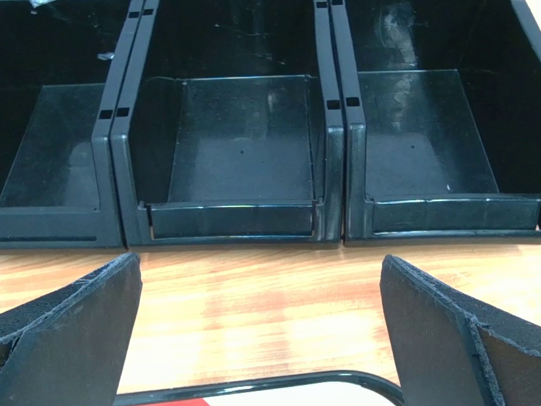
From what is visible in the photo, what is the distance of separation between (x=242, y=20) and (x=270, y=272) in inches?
7.22

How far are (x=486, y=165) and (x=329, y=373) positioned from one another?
7.20 inches

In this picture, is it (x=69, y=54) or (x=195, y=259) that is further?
(x=69, y=54)

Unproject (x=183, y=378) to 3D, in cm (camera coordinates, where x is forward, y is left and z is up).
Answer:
(22.8, 4.8, -9.6)

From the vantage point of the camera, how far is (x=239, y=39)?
32.4 centimetres

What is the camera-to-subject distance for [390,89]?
13.32 inches

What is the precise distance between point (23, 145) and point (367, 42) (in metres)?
0.28

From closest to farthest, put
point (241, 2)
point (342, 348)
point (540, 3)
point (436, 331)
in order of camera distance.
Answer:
1. point (436, 331)
2. point (342, 348)
3. point (241, 2)
4. point (540, 3)

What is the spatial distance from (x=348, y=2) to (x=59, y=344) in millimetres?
285

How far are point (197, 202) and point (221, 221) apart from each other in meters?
0.02

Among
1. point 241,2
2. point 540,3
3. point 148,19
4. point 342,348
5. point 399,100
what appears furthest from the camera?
point 540,3

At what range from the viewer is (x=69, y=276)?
26.5 centimetres

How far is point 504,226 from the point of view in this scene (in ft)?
0.76

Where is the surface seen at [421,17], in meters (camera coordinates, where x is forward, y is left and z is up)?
(0.309, -0.108, 0.133)

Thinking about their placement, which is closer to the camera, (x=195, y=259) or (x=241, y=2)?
(x=195, y=259)

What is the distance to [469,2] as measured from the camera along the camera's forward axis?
0.984ft

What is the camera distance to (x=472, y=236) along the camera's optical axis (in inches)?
9.14

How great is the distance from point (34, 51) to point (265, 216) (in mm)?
238

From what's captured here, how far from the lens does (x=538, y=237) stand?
23.3 cm

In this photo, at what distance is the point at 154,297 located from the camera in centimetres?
25.5

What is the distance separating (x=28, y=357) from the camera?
0.08 meters

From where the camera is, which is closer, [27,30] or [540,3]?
[27,30]

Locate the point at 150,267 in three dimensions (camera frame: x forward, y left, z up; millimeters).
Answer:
(266, 76, -41)
